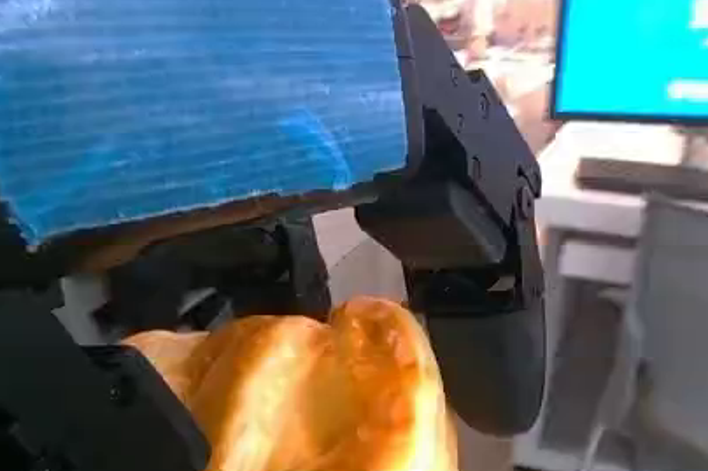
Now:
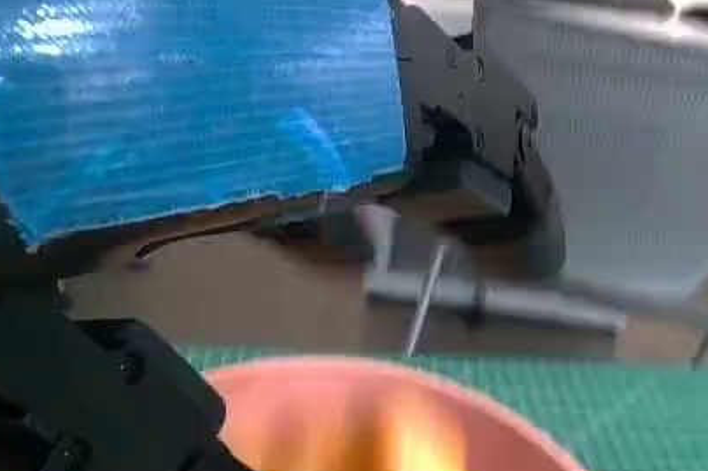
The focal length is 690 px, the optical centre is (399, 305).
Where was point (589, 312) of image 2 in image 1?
out of view
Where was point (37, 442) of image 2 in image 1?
on the gripper
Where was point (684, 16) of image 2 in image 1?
out of view
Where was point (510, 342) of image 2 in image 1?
out of view
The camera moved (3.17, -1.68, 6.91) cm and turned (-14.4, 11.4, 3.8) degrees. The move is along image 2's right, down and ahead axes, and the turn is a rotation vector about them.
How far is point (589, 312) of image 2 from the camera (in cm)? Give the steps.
Match in image 1: out of view, so can't triangulate
Depth ≈ 168.9 cm
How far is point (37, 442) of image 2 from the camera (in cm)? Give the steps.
Match in image 1: it moves with the camera, so can't triangulate
Depth ≈ 8.2 cm
